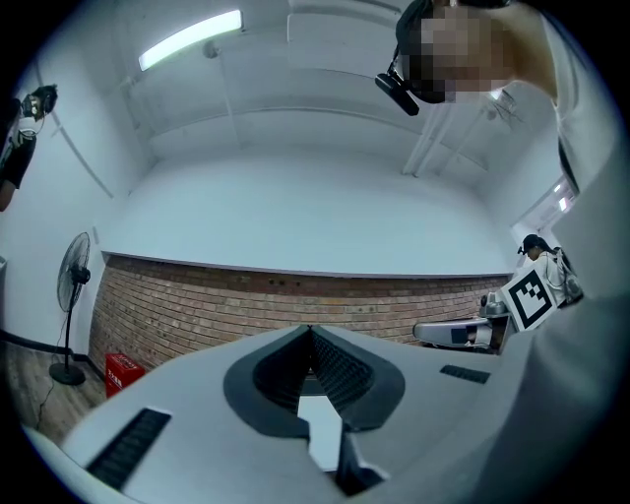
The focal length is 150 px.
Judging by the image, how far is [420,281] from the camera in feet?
3.830

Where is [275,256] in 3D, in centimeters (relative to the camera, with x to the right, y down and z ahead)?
(-27.8, 3.4, 102.1)

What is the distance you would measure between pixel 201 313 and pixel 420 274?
174.0 centimetres

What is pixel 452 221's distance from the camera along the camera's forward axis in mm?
1399

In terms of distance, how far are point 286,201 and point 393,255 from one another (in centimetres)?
101.3

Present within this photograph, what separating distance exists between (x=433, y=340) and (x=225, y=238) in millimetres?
1258

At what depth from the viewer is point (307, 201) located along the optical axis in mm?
1290

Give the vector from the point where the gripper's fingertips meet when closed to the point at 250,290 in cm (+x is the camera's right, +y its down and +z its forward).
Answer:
(-48.4, 23.9, 92.2)

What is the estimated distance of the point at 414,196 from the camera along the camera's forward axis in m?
1.512

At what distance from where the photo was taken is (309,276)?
3.686 feet

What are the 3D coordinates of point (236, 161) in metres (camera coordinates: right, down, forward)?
(-0.956, -1.104, 1.537)

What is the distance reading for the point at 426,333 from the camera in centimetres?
15.4

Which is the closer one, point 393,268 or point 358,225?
point 393,268

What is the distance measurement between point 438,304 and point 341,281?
0.951 meters

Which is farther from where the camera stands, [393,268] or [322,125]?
[322,125]

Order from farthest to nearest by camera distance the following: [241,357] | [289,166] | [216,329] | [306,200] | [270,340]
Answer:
[289,166] → [306,200] → [216,329] → [270,340] → [241,357]

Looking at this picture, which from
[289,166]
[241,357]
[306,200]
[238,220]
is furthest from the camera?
[289,166]

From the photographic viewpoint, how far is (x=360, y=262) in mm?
1055

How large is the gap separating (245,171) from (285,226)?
3.057 feet

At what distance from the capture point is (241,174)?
142.1 cm

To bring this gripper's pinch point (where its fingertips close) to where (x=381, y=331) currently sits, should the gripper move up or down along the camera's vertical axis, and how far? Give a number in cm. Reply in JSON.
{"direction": "down", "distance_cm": 53.3}

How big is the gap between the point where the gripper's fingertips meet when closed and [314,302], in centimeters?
97.6

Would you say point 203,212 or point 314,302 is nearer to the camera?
point 314,302

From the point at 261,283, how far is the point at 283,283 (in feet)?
0.565

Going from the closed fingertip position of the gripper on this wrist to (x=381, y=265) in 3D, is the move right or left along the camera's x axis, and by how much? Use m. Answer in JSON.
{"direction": "right", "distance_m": 0.494}

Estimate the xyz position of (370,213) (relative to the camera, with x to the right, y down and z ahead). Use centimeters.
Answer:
(51.6, -35.6, 129.6)

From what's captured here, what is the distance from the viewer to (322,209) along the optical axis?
4.139 ft
